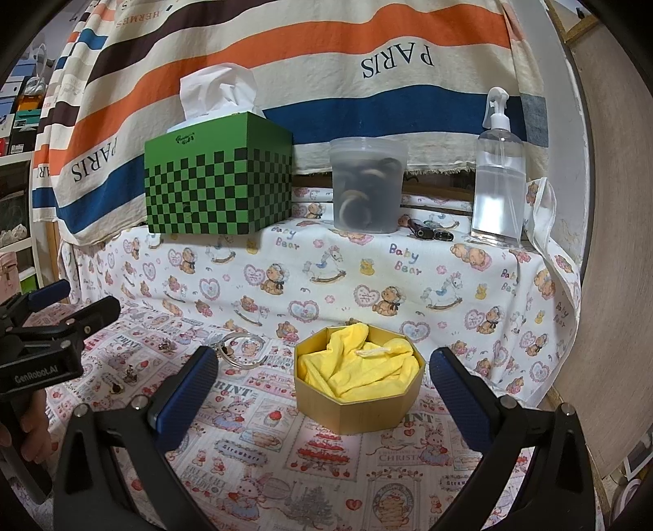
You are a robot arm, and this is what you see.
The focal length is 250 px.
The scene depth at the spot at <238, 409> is 19 centimeters.
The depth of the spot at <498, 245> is 24 centimeters.
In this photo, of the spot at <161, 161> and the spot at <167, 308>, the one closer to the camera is the spot at <161, 161>.
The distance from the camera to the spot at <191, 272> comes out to 31 centimeters.
